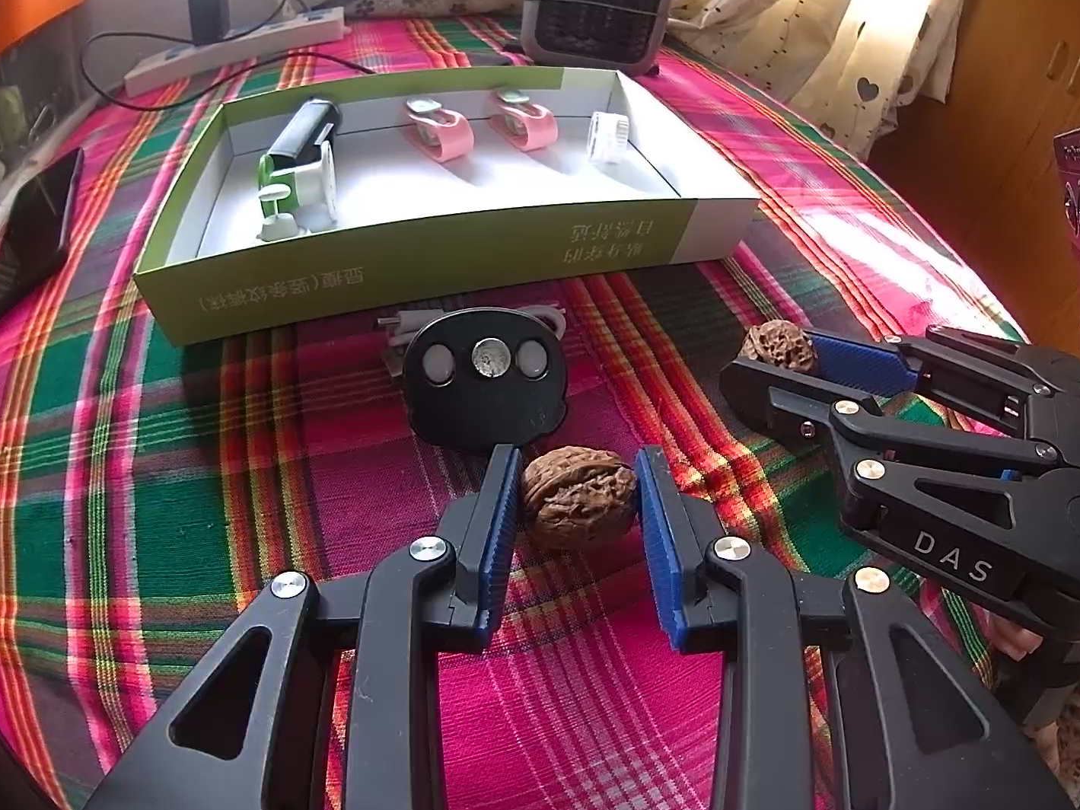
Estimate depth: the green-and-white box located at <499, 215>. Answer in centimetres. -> 14.3 cm.
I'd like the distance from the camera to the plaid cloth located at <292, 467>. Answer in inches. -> 4.4 in.
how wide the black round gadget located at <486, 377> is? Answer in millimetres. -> 45 mm.
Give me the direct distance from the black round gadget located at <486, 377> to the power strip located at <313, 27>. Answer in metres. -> 0.447 m.
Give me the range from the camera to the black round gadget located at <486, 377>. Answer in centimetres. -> 12.6 cm.
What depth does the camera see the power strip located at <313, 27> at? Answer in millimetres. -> 332 mm.
